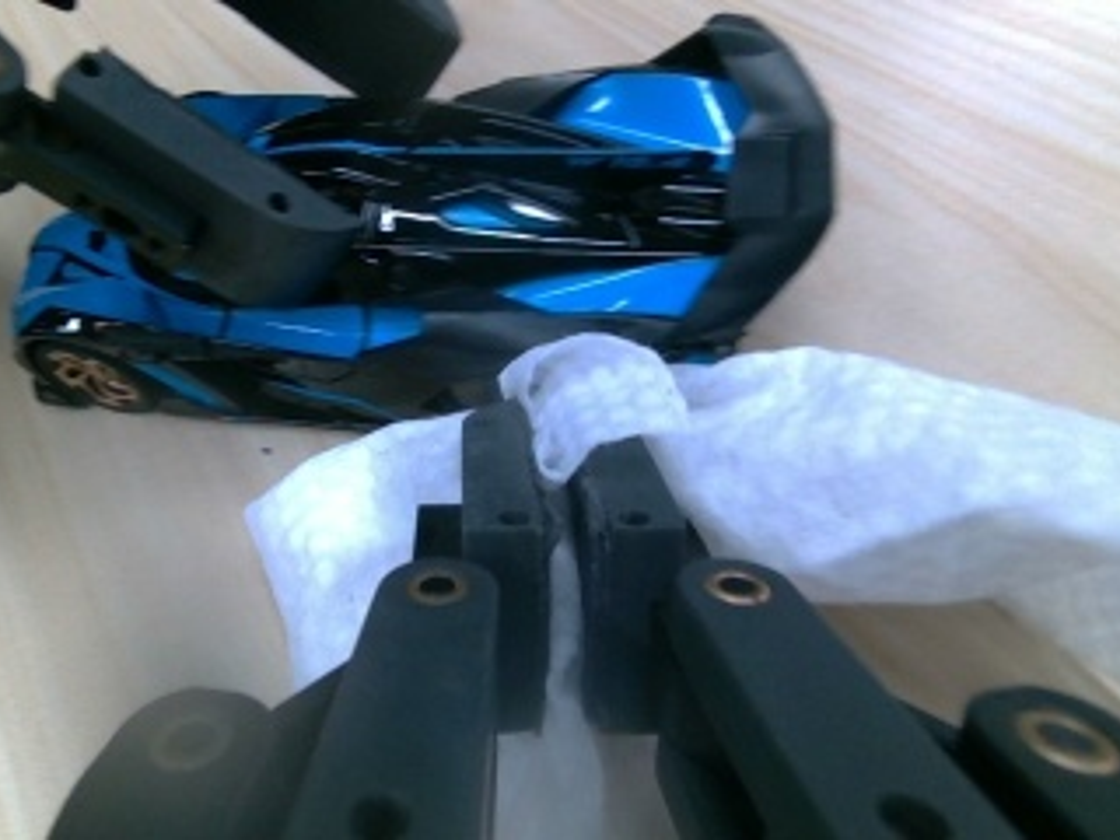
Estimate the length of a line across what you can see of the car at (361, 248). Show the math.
Real span ≈ 13.6 cm
Edge pixels: (15, 299), (832, 179)
Apparent span = √((832 − 15)² + (299 − 179)²) = 826 px
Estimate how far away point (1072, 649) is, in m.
0.078
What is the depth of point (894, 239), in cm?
13.4
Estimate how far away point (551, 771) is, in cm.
7.8
